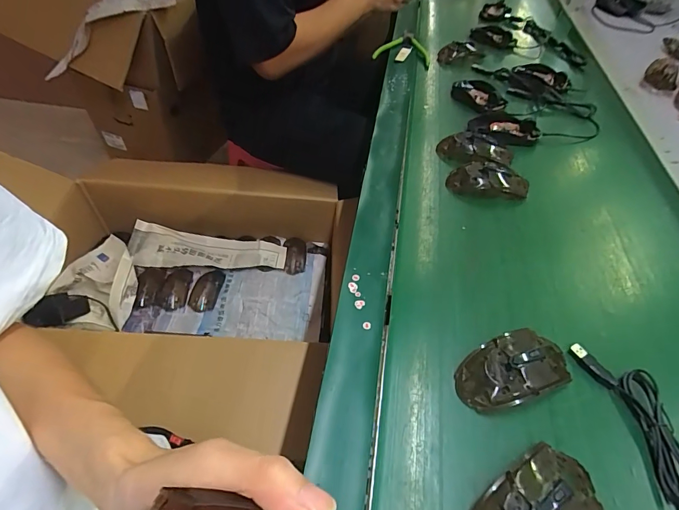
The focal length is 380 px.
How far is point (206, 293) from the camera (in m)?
0.848
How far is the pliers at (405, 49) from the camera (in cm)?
80.9
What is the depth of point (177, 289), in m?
0.850
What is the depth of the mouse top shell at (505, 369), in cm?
35.0
